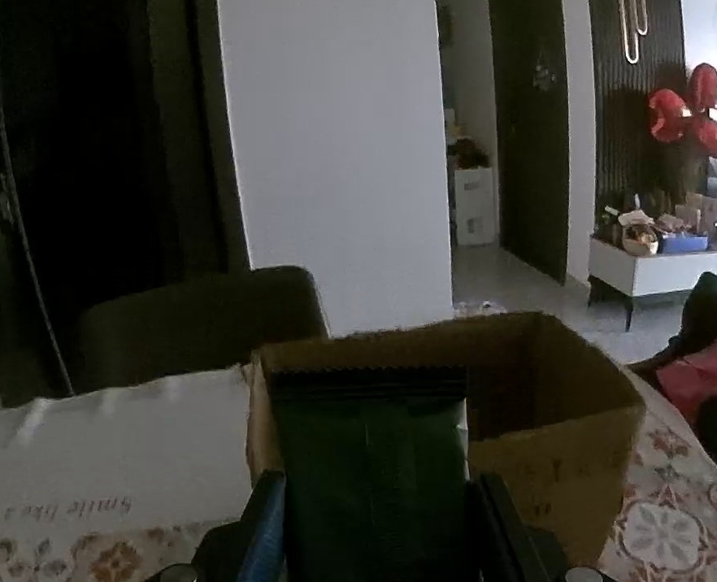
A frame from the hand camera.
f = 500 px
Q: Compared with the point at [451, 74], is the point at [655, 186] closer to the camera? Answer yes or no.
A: Yes.
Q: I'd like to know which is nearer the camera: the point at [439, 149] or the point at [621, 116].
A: The point at [439, 149].
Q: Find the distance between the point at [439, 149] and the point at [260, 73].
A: Approximately 0.55 m.
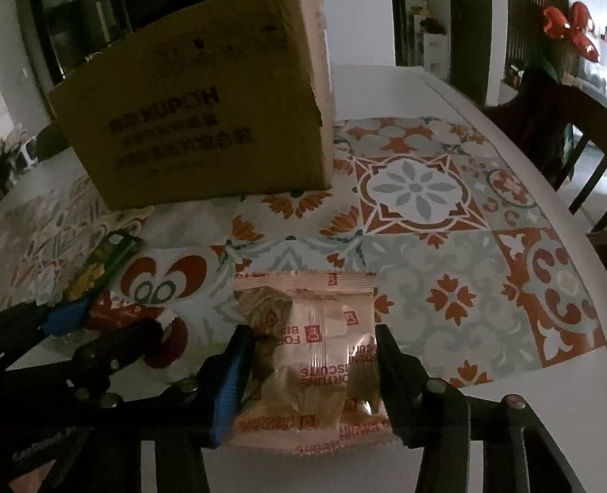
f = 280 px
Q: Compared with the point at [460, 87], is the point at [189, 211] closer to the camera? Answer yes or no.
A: Yes.
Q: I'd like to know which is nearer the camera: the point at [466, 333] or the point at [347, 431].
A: The point at [347, 431].
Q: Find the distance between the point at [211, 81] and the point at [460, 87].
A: Approximately 3.25 m.
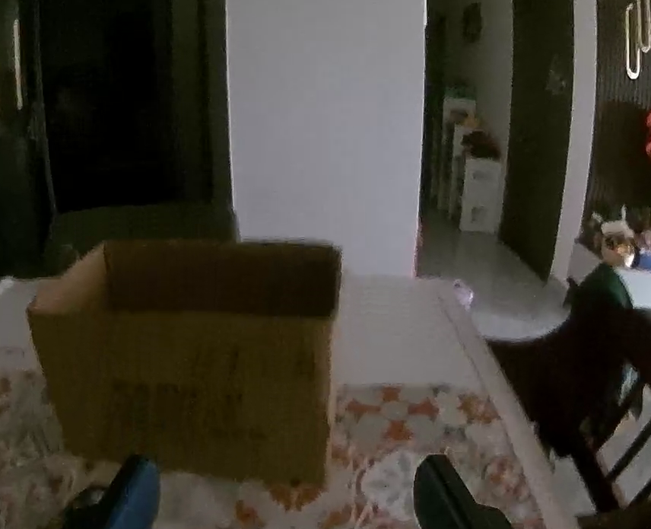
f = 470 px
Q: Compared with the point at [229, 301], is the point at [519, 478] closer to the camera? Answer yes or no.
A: Yes.
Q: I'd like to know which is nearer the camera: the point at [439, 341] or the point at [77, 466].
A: The point at [77, 466].
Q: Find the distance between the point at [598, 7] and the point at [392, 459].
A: Approximately 2.53 m.
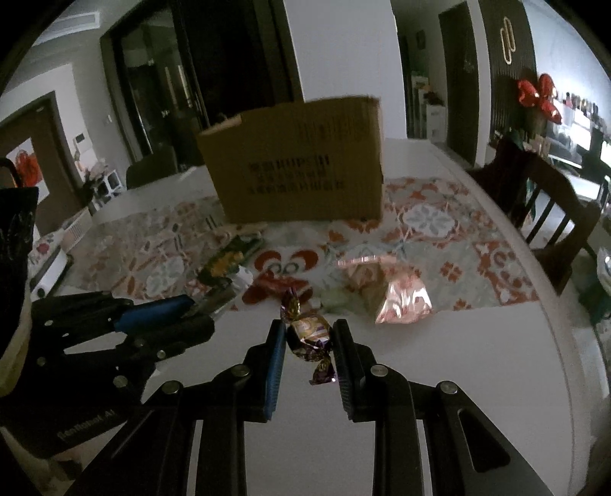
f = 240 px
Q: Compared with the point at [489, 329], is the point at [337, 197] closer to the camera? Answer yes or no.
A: No.
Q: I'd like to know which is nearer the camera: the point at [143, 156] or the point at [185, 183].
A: The point at [185, 183].
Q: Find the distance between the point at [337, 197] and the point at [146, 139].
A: Approximately 2.06 m.
